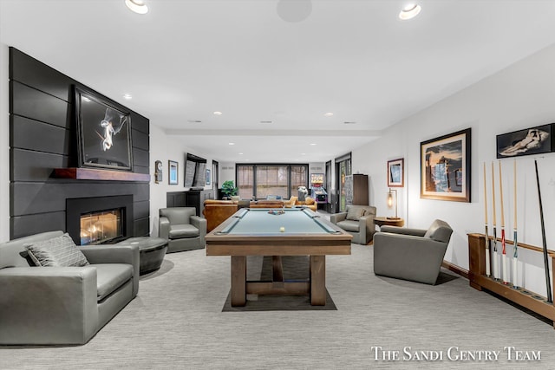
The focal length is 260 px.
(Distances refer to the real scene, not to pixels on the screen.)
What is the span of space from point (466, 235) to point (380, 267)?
126 centimetres

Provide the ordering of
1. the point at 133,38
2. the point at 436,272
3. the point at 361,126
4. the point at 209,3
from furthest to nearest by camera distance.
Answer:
1. the point at 361,126
2. the point at 436,272
3. the point at 133,38
4. the point at 209,3

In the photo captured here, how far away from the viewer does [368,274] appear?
3.66m

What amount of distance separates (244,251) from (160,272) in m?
2.12

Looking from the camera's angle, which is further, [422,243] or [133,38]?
[422,243]

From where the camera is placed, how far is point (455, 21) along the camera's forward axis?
2004 millimetres

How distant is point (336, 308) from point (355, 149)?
641 cm

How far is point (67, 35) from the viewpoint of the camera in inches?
87.5

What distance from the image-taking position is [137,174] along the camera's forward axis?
4.14m

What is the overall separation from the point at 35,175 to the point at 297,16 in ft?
9.74

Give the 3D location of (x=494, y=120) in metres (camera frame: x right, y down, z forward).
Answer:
(2.61, -0.78, 3.08)

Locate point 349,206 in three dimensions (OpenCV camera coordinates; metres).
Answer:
(1.84, 0.56, 6.57)

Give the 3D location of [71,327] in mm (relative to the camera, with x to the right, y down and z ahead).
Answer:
(-1618, 1117, 2010)

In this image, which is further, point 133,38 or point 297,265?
point 297,265

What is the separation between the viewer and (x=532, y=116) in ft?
8.61

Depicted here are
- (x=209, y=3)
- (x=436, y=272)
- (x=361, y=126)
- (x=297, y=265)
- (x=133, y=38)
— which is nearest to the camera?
(x=209, y=3)

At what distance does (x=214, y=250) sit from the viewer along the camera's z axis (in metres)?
2.31

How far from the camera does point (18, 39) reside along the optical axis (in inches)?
89.5

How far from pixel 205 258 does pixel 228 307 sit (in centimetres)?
194

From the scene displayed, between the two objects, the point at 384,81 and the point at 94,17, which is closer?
the point at 94,17

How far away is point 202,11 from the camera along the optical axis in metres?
1.89

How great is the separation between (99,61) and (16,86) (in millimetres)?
758

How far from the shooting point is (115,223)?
4.18 m
